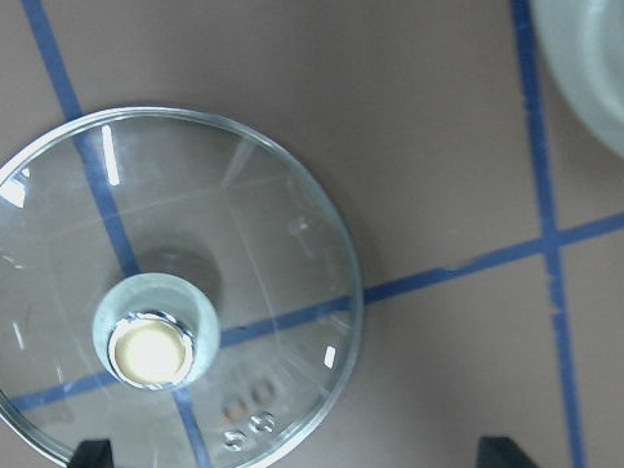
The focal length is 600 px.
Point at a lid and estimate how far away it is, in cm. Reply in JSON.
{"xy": [156, 295], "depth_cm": 31.1}
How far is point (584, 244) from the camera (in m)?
0.354
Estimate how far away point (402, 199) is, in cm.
34.2
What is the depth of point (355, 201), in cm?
34.1
